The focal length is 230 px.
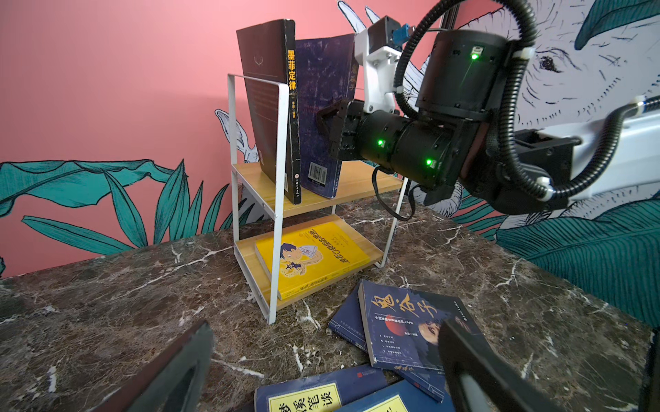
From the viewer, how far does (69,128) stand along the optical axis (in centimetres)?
40.8

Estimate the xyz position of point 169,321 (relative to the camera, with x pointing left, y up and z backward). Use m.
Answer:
(0.258, -0.193, -0.389)

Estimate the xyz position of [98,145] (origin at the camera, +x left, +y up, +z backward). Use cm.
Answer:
(42.5, 9.4, -43.8)

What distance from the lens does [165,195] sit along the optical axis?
1.743 feet

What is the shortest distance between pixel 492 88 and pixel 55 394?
581mm

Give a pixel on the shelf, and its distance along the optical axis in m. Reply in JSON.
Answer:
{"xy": [360, 179], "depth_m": 0.465}

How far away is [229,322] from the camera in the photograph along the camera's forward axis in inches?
15.71

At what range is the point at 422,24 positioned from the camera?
0.224 m

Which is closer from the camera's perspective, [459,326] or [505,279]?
[459,326]

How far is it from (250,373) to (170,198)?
401 millimetres

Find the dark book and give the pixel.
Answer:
(264, 89)

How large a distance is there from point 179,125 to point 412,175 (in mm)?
496

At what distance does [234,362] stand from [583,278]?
871 millimetres

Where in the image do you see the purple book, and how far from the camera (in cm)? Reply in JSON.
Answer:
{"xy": [321, 81], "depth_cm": 33.2}

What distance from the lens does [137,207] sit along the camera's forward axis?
20.03 inches

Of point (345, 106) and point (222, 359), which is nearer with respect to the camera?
point (345, 106)

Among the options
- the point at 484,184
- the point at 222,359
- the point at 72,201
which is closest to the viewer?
the point at 484,184

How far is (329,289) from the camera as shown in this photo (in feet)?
1.596

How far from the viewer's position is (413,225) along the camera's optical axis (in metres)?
0.757

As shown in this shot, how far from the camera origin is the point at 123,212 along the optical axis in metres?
0.498
